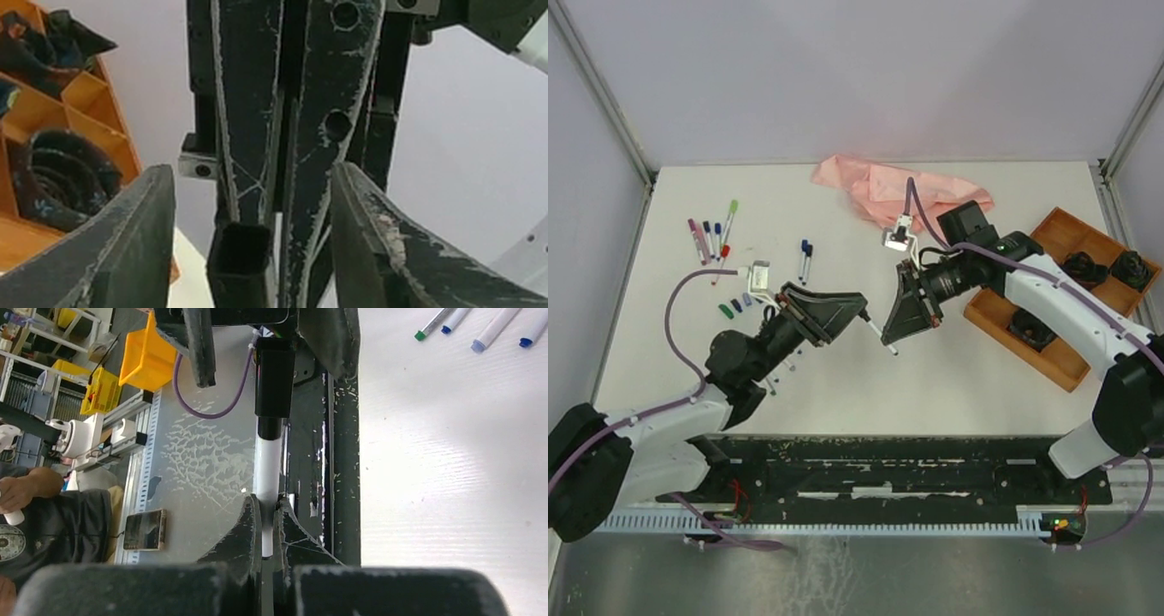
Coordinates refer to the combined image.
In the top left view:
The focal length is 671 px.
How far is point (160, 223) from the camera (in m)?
0.121
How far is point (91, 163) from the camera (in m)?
0.543
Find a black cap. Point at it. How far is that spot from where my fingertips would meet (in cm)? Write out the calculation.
Where the fingertips would meet: pixel (249, 177), depth ≈ 14.9 cm
Black cap: pixel (242, 273), depth ≈ 13.8 cm
Ahead = object depth − fingertip depth = 13.8 − 14.9 = -1.1 cm
Right of the fingertips ≈ -0.1 cm
Down from the fingertips ≈ 1.8 cm
Distance = √(ahead² + right² + down²) = √((-1.1)² + (-0.1)² + 1.8²) = 2.1 cm
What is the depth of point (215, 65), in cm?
21.7
